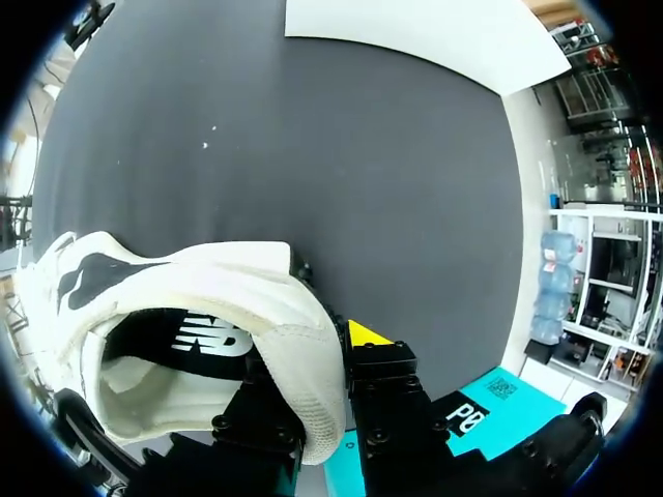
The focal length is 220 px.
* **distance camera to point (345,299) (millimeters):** 163
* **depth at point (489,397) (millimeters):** 176
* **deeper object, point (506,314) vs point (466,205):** point (506,314)
